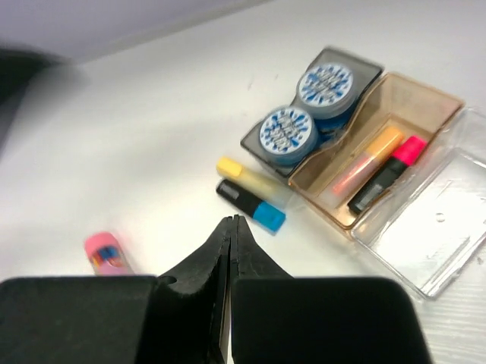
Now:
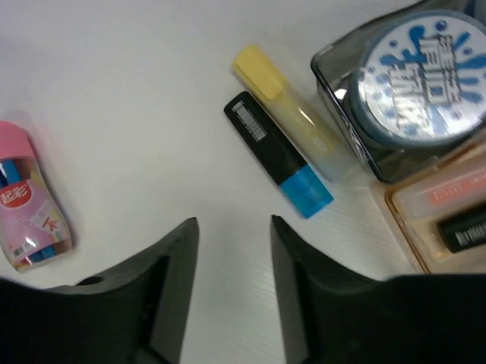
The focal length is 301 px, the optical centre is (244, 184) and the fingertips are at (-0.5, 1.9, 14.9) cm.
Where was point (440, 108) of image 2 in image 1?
[293, 138]
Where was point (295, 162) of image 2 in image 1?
[256, 202]
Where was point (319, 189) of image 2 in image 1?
[273, 210]
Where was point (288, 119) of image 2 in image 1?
[248, 181]
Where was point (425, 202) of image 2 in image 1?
[331, 194]
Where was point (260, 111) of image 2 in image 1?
[234, 185]
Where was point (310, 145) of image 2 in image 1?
[262, 190]
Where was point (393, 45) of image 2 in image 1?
[267, 124]
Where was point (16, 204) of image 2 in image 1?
[118, 266]
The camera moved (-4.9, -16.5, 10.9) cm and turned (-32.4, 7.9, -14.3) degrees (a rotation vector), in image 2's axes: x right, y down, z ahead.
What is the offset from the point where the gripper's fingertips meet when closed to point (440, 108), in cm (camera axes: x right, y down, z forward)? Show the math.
Same point in image 1: (293, 138)
Lens distortion: small
Corrected for the turn = (293, 138) rotated by (32.4, -7.9, 14.3) degrees = (296, -59)
Parallax in y = -59 - 108 = -167 px
Pixels from centre = -59 - 184 = -243 px
Depth = (focal length * move down - pixels from centre * move ahead) / parallax = (301 * (-16.5) - (-243) * 10.9) / (-167) = (-4966.5 - (-2648.7)) / (-167) = -2317.8 / (-167) = 13.9 cm
Right of the camera ~ 9.2 cm
Down from the camera ~ -3.6 cm
Offset = (right, down, depth) - fingertips = (9.2, -3.6, 13.9) - (-0.5, 1.9, 14.9) = (9.7, -5.5, -1.0) cm
If I closed now, would that point be between the fingertips? no
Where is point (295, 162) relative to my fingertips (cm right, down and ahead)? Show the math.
Same point in image 1: (256, 202)
Lens distortion: small
Corrected for the turn = (256, 202) rotated by (32.4, -7.9, 14.3) degrees = (231, 16)
Parallax in y = 16 - 162 = -146 px
Pixels from centre = 16 - 184 = -168 px
Depth = (focal length * move down - pixels from centre * move ahead) / parallax = (301 * (-16.5) - (-168) * 10.9) / (-146) = (-4966.5 - (-1831.2)) / (-146) = -3135.3 / (-146) = 21.5 cm
Right of the camera = (x - centre x) * depth / focal length = (295 - 244) * 21.5 / 301 = 3.6 cm
Down from the camera = (y - centre y) * depth / focal length = (162 - 184) * 21.5 / 301 = -1.6 cm
Offset = (right, down, depth) - fingertips = (3.6, -1.6, 21.5) - (-0.5, 1.9, 14.9) = (4.1, -3.5, 6.6) cm
If I closed now, would that point be between the fingertips? no
